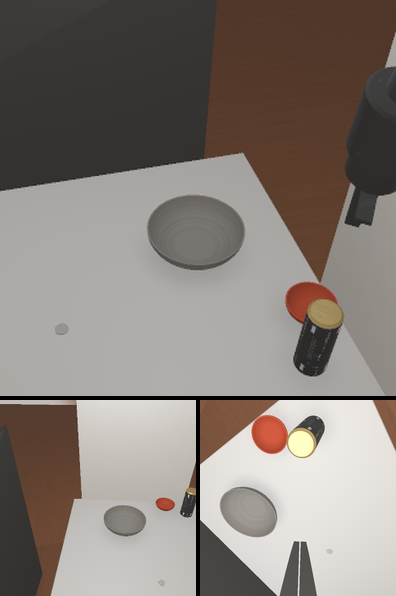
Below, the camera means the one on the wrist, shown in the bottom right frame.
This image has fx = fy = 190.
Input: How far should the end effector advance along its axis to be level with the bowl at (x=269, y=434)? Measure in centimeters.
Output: 37.8 cm
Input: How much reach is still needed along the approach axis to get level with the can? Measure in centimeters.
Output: 22.6 cm
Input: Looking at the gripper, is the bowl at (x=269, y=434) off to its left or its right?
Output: left
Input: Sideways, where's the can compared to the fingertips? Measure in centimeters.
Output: right: 0.5 cm
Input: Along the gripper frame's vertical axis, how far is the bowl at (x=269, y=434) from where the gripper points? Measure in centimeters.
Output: up: 0.3 cm
